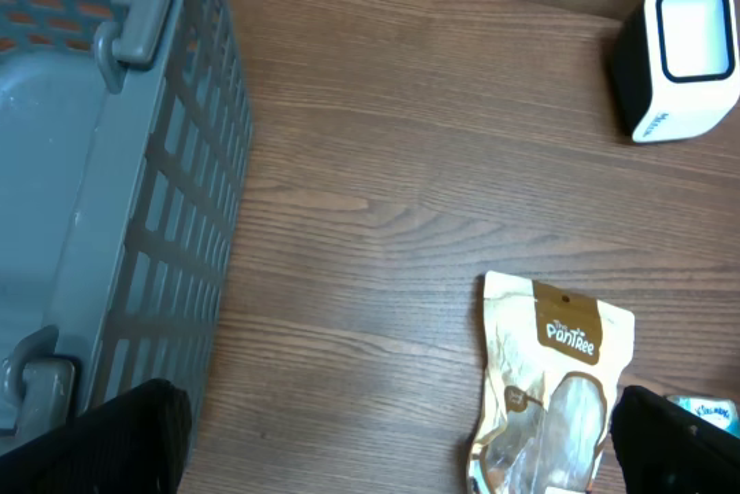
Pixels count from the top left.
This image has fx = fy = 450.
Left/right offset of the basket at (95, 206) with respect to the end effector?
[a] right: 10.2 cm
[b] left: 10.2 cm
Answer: b
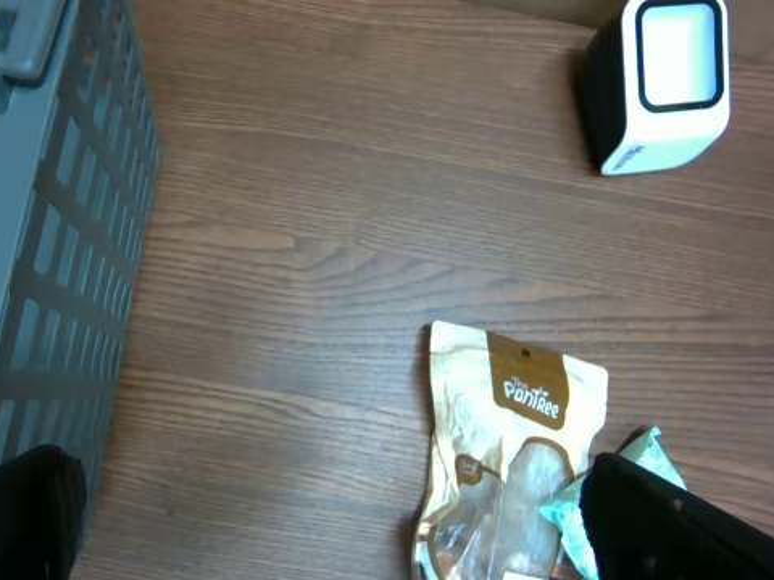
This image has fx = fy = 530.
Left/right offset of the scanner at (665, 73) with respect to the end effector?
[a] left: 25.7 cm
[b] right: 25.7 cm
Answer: b
